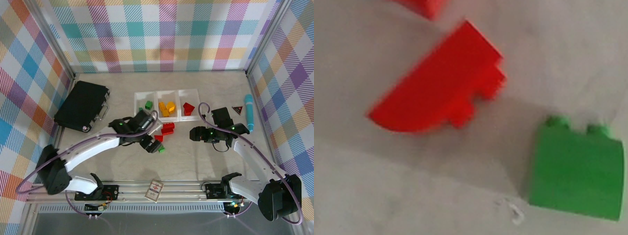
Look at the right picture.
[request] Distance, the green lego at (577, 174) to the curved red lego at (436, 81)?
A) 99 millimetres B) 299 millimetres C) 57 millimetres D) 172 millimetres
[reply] C) 57 millimetres
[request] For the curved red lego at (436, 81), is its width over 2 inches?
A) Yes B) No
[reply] B) No
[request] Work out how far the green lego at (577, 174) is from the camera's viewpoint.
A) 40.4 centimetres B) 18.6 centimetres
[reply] B) 18.6 centimetres
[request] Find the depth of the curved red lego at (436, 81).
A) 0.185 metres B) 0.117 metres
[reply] A) 0.185 metres
